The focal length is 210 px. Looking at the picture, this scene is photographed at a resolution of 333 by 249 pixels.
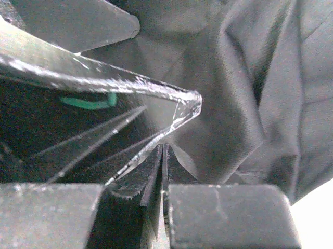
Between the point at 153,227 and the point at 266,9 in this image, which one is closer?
the point at 153,227

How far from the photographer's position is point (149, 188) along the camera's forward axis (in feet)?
0.24

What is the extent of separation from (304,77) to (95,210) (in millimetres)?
152

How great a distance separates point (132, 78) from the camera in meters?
0.07

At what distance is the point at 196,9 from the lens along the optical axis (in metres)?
0.14

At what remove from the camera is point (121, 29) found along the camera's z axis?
151mm

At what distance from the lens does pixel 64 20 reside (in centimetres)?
13.2

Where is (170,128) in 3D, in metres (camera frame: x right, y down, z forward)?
(0.000, 0.002, 0.098)

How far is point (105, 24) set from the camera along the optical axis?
0.14m

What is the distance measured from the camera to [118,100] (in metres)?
0.07

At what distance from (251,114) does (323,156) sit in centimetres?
6.7

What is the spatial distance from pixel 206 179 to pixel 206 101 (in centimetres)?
6.5

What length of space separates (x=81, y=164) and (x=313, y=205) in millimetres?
178

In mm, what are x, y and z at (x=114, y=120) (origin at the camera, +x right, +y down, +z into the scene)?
(-22, -1, 78)

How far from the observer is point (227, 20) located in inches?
5.18

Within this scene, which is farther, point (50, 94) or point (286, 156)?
point (286, 156)

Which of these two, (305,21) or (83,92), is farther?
(305,21)
